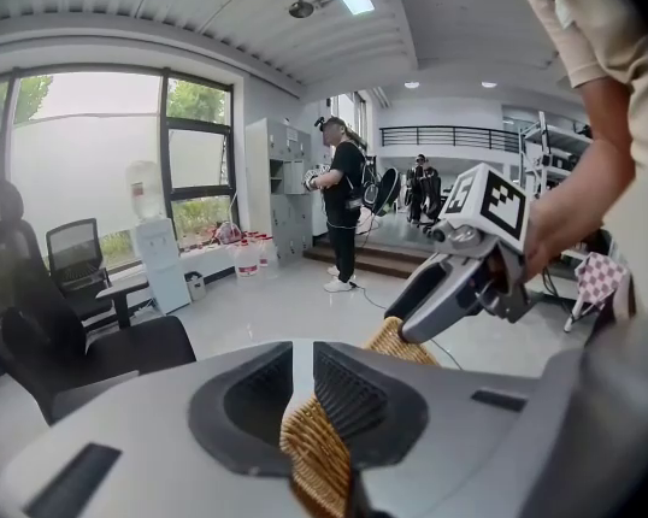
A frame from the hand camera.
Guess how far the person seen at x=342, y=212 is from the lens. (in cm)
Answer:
About 154.4 centimetres.
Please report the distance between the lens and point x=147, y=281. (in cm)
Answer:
57.1 centimetres, roughly.
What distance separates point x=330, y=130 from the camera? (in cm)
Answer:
It's 133.9 centimetres away.
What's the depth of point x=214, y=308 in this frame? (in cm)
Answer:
Estimated at 151.4 centimetres.
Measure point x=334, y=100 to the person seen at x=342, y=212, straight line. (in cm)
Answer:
Approximately 443.4 centimetres.
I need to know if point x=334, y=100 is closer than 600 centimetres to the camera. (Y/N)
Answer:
Y.
